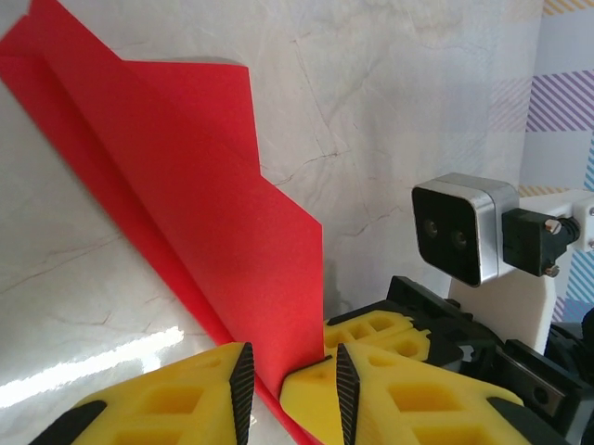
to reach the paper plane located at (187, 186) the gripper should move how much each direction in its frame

You'd move 3.3 cm left, 3.3 cm up and 3.9 cm forward.

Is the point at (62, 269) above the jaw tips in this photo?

Yes.

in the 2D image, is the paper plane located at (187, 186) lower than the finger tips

No.

